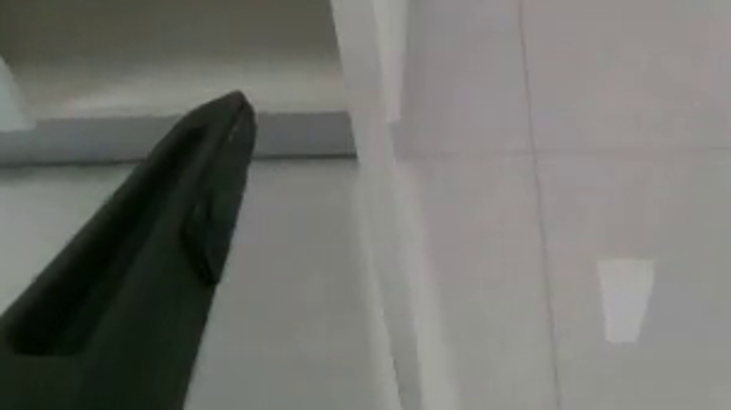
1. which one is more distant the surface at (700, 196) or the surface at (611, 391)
The surface at (700, 196)
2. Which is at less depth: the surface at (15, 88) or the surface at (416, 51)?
The surface at (15, 88)
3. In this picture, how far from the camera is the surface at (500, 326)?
Roughly 83.2 centimetres
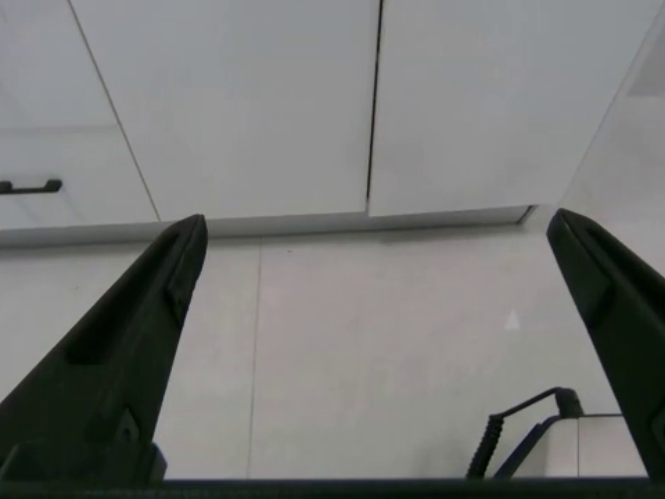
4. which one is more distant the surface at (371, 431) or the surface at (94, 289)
The surface at (94, 289)
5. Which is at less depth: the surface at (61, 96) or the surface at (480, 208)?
The surface at (61, 96)
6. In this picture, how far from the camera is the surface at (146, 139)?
Roughly 72.6 centimetres
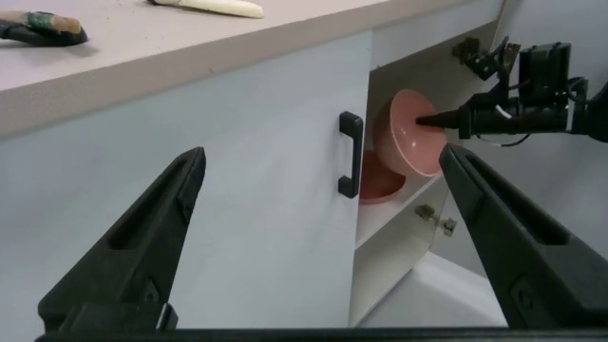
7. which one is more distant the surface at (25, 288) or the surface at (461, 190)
The surface at (25, 288)
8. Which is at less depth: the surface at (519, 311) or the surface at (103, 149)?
The surface at (519, 311)
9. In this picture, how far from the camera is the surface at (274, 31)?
Roughly 18.3 centimetres
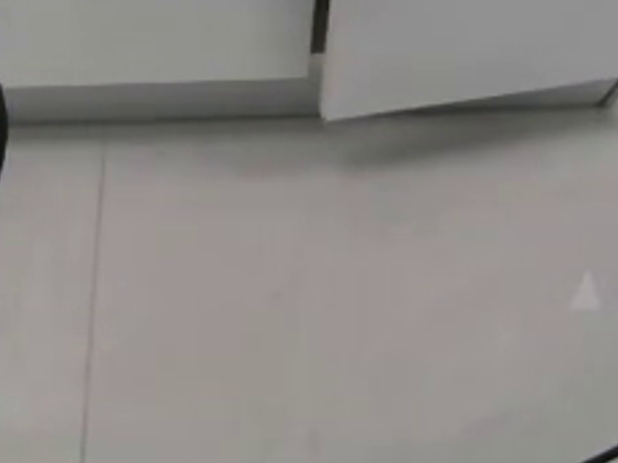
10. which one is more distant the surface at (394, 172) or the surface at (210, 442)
The surface at (394, 172)
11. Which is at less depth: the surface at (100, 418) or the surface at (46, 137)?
The surface at (100, 418)
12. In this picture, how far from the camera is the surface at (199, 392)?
Roughly 78.5 centimetres
